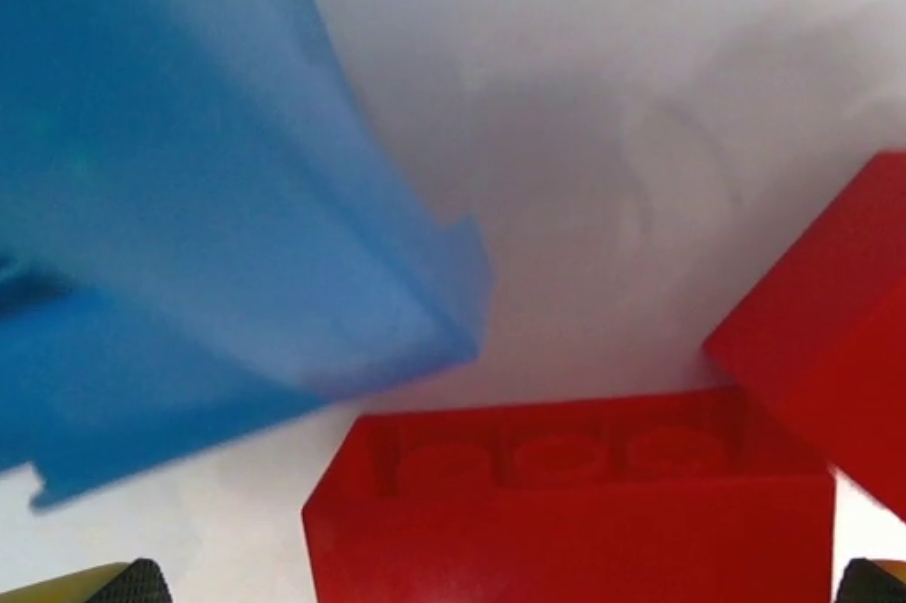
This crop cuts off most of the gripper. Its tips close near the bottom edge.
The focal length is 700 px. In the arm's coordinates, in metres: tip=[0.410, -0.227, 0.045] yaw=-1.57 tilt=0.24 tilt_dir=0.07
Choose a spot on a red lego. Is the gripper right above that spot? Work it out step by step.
Red lego: at (627, 514)
Where the gripper would land: (500, 597)
Error right in the picture ≈ 0.015 m
Error up in the picture ≈ 0.016 m
Picture right, in the arm's axes = (cos(yaw), sin(yaw)) = (cos(-1.57), sin(-1.57)) = (0.001, -1.000)
Picture up, in the arm's axes = (-sin(yaw), cos(yaw)) = (1.000, 0.001)
Move = error right × picture right + error up × picture up = 0.015 × (0.001, -1.000) + 0.016 × (1.000, 0.001) = (0.016, -0.015) m
New position = tip + move = (0.410, -0.227) + (0.016, -0.015) = (0.426, -0.242) m
Length of the move = √(0.016² + (-0.015)²) = 0.022 m
Lined up (within 0.02 m)? 0.022 ≥ 0.02, so no
